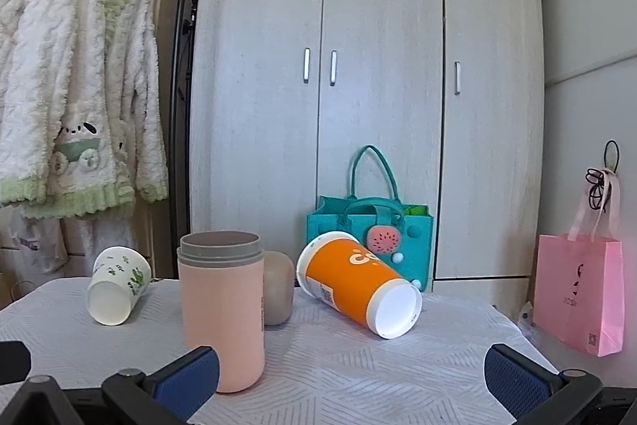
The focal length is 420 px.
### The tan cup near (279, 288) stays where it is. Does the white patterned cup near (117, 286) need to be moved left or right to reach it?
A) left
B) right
B

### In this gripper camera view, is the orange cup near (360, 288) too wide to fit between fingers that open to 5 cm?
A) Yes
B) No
A

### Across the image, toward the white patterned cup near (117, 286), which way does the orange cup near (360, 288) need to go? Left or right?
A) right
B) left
B

